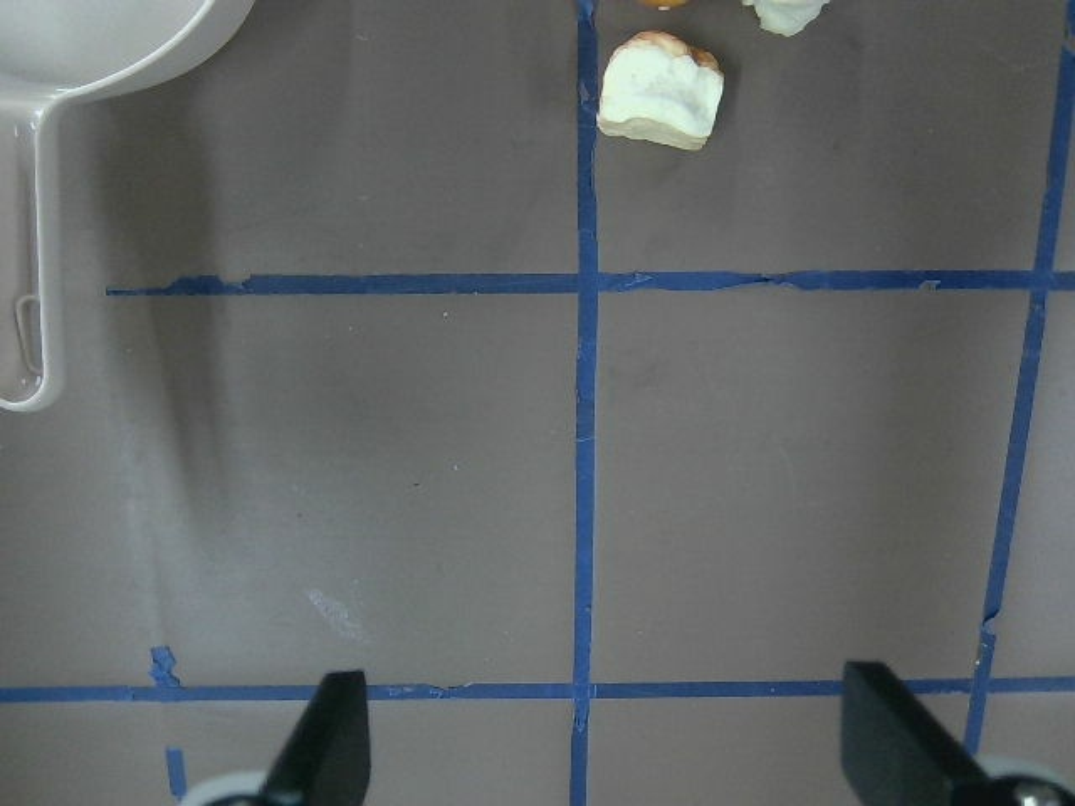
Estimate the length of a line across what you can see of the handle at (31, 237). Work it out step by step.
True size ≈ 14.2 cm
Endpoints: (31, 101), (31, 410)
Size in pixels = 410 - 101 = 309 px
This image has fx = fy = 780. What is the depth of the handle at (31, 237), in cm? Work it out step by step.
Depth = focal length × true size / size in pixels = 780 × 14.2 / 309 = 35.8 cm
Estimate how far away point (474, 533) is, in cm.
38.2
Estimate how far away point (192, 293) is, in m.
0.367
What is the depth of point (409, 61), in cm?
35.1
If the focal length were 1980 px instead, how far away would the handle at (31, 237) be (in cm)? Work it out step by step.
Depth = focal length × true size / size in pixels = 1980 × 14.2 / 309 = 91.0 cm
